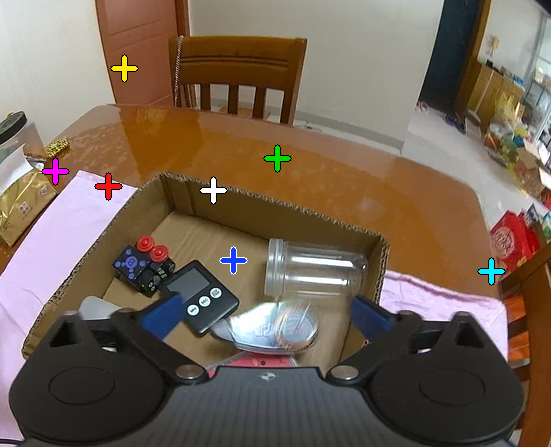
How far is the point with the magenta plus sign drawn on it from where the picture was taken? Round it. 0.39 meters
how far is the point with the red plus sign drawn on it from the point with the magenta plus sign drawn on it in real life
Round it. 0.19 meters
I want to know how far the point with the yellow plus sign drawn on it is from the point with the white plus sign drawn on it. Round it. 1.60 meters
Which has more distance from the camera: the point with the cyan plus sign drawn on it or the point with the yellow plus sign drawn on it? the point with the yellow plus sign drawn on it
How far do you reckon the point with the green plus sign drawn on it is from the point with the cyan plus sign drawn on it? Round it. 0.39 meters
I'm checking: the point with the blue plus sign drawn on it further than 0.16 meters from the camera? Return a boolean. true
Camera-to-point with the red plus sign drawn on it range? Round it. 0.35 meters
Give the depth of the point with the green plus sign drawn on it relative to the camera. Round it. 0.41 meters
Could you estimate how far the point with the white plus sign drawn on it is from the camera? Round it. 0.27 meters
